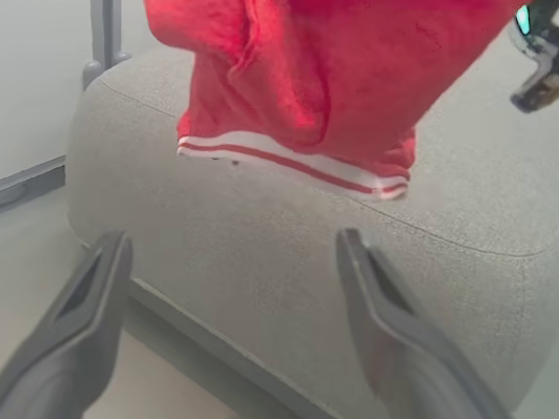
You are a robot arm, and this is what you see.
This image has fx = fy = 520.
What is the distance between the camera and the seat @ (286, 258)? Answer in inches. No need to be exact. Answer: Roughly 19 inches.
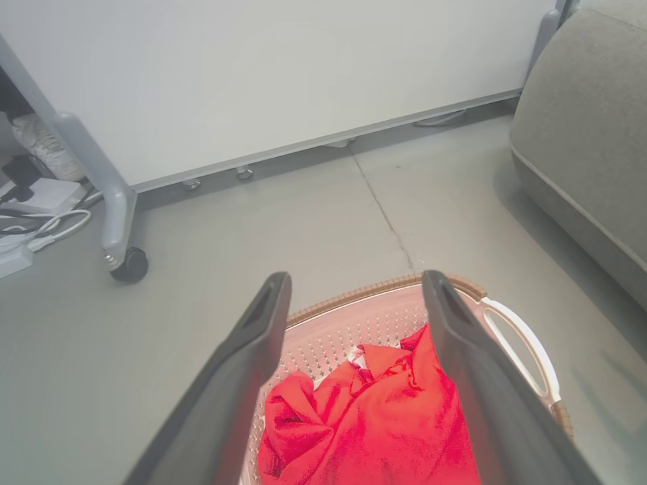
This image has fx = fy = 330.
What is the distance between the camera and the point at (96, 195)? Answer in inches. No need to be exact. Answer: Roughly 32 inches.
